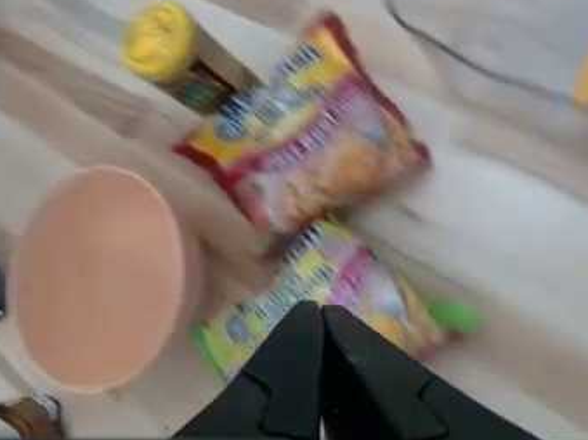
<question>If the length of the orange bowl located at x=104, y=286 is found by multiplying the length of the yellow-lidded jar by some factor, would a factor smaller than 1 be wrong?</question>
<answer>yes</answer>
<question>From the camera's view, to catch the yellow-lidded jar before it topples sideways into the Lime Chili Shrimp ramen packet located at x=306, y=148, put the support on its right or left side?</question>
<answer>right</answer>
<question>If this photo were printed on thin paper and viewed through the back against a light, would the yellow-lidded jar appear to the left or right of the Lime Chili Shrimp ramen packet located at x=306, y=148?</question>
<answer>right</answer>
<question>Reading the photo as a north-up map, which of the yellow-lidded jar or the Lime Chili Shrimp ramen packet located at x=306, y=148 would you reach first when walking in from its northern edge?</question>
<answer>the yellow-lidded jar</answer>
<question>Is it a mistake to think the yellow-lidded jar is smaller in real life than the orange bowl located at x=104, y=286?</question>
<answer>no</answer>
